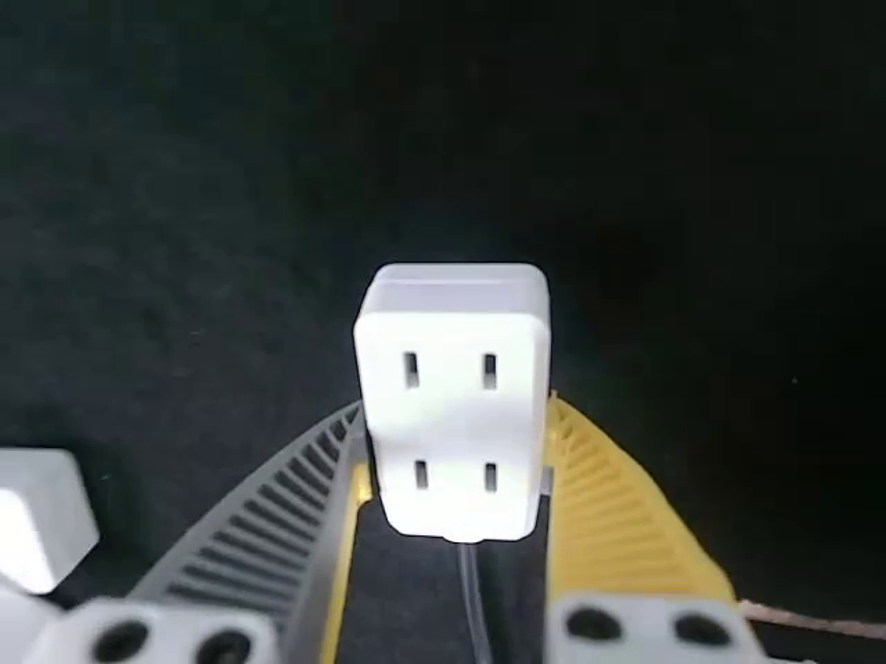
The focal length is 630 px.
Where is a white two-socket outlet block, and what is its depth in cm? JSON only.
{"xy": [453, 372], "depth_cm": 10.7}
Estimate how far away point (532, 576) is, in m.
0.157
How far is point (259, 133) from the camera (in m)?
0.133
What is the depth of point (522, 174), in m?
0.129
